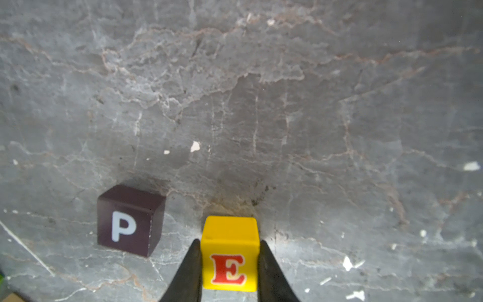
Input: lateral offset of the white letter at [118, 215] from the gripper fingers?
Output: Left by 5.9 centimeters.
